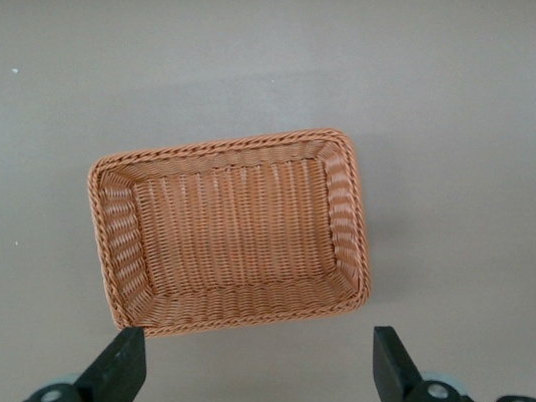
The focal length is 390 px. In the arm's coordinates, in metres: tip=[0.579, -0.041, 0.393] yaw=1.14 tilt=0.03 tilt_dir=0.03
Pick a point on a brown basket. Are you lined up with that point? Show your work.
Brown basket: pixel (351, 215)
Spot straight below the gripper: (274, 202)
Gap right in the picture: about 0.099 m
Gap up in the picture: about -0.012 m
Picture right, in the arm's axes = (cos(yaw), sin(yaw)) = (cos(1.14), sin(1.14)) = (0.418, 0.909)
Picture up, in the arm's axes = (-sin(yaw), cos(yaw)) = (-0.909, 0.418)
Move = gap right * picture right + gap up * picture up = 0.099 * (0.418, 0.909) + (-0.012) * (-0.909, 0.418) = (0.052, 0.085) m
Target = tip + move = (0.579, -0.041) + (0.052, 0.085) = (0.631, 0.044) m
Length of the move = sqrt(0.052^2 + 0.085^2) = 0.100 m
Lined up (within 0.02 m)? 0.100 >= 0.02, so no
